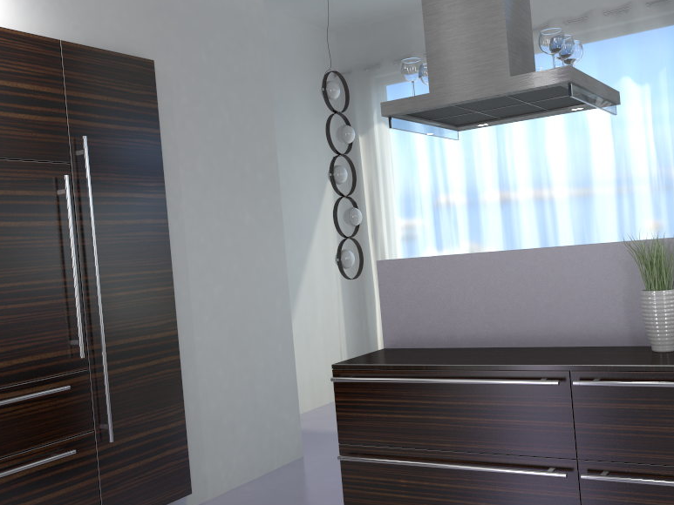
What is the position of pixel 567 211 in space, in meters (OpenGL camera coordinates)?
(1.89, 0.34, -6.26)

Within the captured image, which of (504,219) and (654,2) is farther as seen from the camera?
(504,219)

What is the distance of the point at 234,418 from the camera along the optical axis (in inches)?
186

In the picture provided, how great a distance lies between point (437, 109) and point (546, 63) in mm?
2885

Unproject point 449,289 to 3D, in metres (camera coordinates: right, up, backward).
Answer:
(0.54, -0.18, -3.69)

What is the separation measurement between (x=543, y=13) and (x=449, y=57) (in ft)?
10.3

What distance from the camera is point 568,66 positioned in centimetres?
338

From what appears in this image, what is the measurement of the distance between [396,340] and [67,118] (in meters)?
1.93

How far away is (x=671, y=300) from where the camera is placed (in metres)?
2.96

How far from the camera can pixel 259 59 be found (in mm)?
5174

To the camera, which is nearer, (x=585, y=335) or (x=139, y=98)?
(x=585, y=335)

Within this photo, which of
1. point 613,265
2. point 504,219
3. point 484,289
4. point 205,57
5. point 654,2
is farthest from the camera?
point 504,219

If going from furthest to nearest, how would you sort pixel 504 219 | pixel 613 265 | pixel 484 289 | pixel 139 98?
1. pixel 504 219
2. pixel 139 98
3. pixel 484 289
4. pixel 613 265

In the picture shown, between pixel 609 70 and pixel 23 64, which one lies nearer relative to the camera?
pixel 23 64

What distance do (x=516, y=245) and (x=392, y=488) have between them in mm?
3638

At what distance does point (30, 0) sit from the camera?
3.77 meters

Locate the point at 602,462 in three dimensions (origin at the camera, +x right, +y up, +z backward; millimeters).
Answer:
(994, -790, -2849)

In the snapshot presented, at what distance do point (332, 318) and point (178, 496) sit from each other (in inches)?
124

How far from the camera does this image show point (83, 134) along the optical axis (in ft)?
12.8

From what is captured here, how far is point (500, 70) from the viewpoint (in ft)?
11.7

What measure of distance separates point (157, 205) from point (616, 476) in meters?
2.70

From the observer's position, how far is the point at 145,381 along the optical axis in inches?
161

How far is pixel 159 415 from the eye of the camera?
4.16 m
